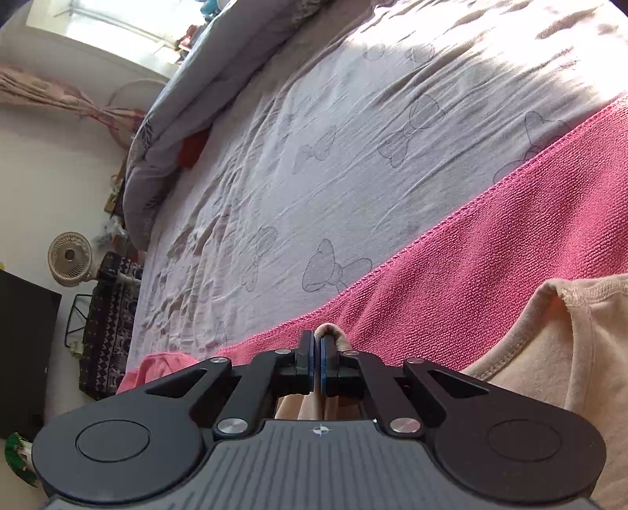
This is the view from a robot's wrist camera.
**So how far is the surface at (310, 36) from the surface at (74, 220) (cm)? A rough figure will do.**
Approx. 203 cm

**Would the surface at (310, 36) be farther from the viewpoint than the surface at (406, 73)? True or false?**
True

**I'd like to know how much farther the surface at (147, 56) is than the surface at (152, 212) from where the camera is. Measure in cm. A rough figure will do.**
Approx. 75 cm

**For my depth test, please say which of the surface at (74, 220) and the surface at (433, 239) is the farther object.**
The surface at (74, 220)

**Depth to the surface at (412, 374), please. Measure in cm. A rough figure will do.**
Approx. 8 cm

